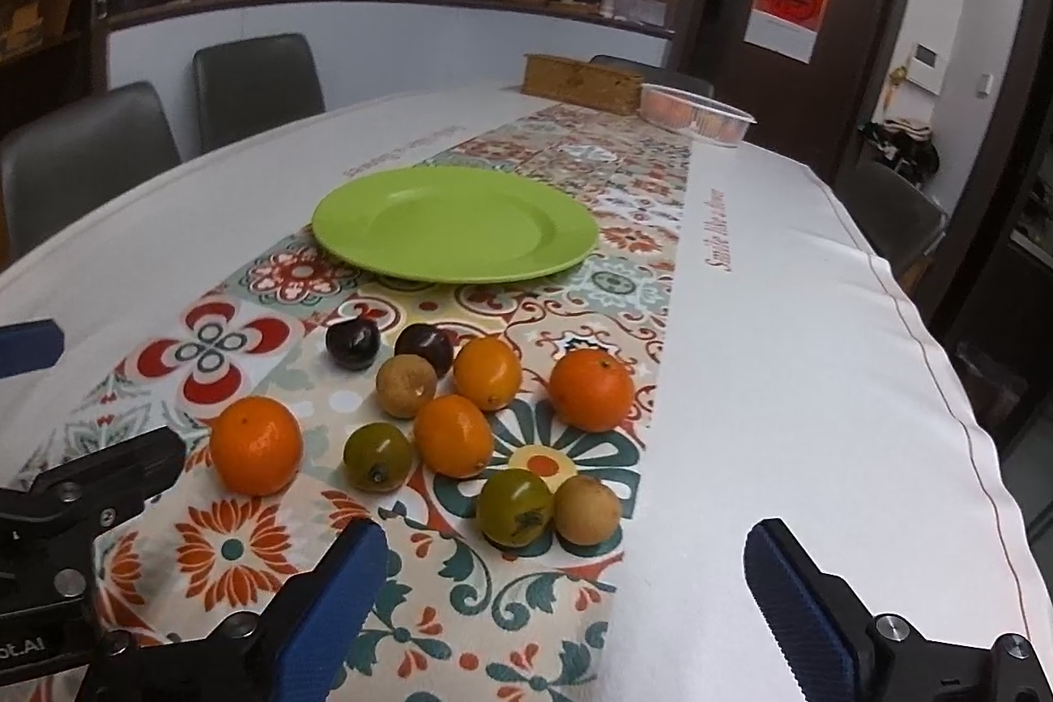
To get the empty green plate at (456, 224) to the position of the green persimmon at (515, 507), move it in camera terms 6.9 centimeters right, 16.8 centimeters down and 20.3 centimeters back.
Pushing the empty green plate at (456, 224) to the brown fruit at (588, 509) moves it, in depth from the camera, closer
The vertical direction in the picture that takes the brown fruit at (588, 509) to the empty green plate at (456, 224) is up.
